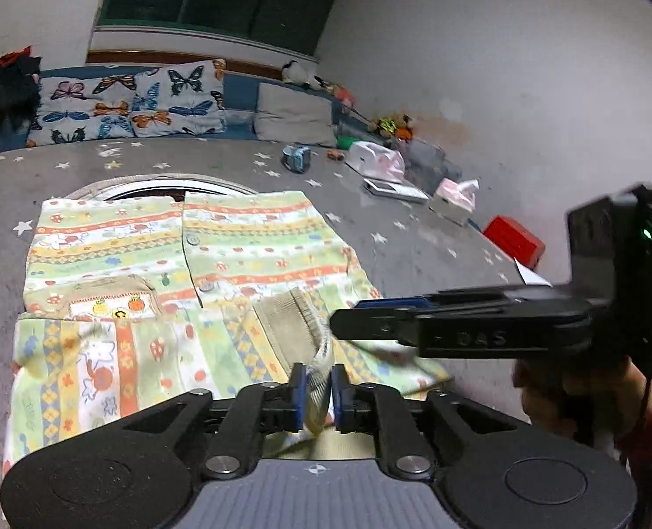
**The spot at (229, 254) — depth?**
304 millimeters

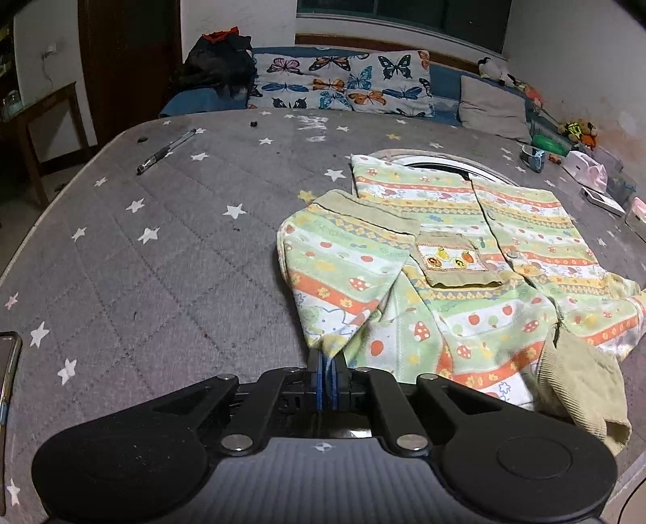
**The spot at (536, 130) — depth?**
1684 millimeters

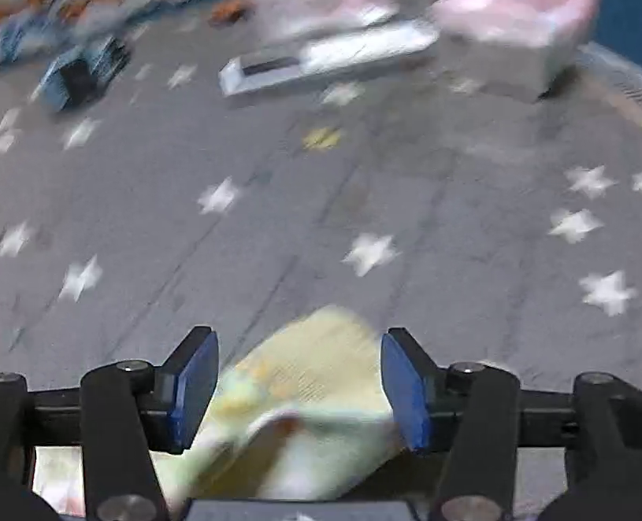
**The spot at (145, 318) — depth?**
258 millimeters

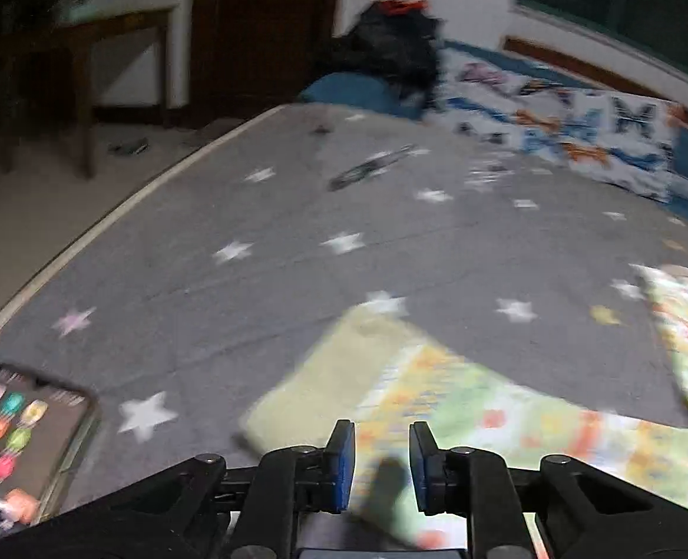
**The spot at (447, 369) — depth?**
210 millimeters

